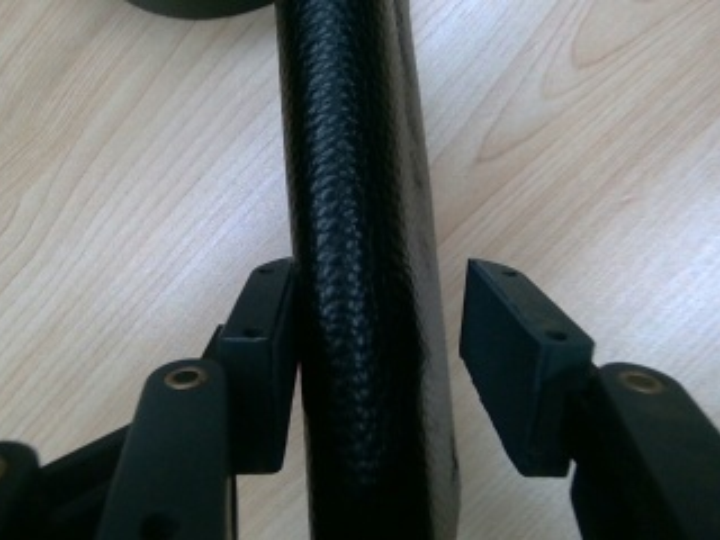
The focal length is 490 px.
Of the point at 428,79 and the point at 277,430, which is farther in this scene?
the point at 428,79

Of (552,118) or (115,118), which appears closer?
(552,118)

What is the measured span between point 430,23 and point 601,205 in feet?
0.30

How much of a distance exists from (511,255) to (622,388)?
0.11 meters

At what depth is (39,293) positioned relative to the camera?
19.4cm

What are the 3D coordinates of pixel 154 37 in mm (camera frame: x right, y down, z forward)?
(-85, -96, 197)

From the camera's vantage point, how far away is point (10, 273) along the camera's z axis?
0.20 m

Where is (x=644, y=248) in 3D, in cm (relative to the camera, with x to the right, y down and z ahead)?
(9.4, -0.7, 16.6)

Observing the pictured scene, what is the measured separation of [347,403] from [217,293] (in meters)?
0.12

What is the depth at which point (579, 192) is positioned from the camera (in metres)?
0.17

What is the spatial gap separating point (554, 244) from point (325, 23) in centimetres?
11.3

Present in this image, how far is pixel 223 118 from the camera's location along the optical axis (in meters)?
0.19

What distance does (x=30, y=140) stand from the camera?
20.1cm

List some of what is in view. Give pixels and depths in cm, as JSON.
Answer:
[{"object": "long black case", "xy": [361, 226], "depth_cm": 8.7}]

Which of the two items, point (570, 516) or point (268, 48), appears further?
point (268, 48)

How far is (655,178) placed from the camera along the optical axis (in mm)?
167

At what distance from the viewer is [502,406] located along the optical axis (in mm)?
88

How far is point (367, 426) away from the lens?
81 millimetres
